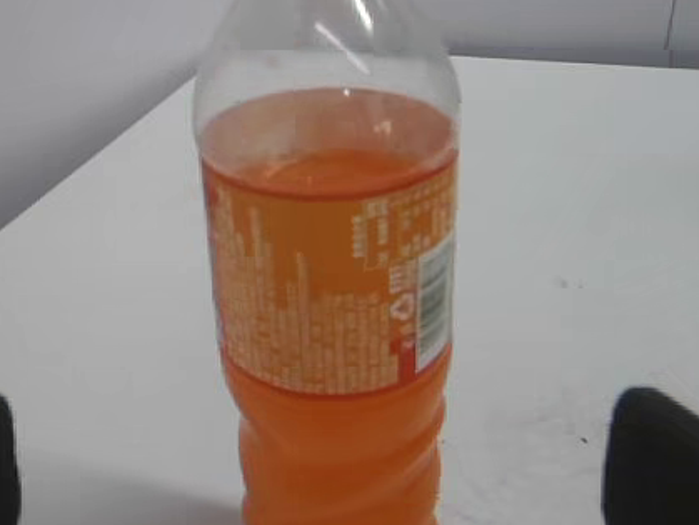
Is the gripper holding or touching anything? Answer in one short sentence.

No, the gripper's dark fingers are apart at the edges of the view and are not touching anything.

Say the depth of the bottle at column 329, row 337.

18.1 centimetres

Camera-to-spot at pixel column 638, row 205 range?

50.3 centimetres

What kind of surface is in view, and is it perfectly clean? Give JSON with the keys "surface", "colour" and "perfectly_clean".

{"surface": "flat, smooth tabletop", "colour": "white", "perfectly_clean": false}

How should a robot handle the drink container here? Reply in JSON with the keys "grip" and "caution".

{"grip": "close evenly around the sides and keep it upright", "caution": "squeeze gently, as the plastic may flex and there is liquid inside"}

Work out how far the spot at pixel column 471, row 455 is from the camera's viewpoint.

31.4 centimetres

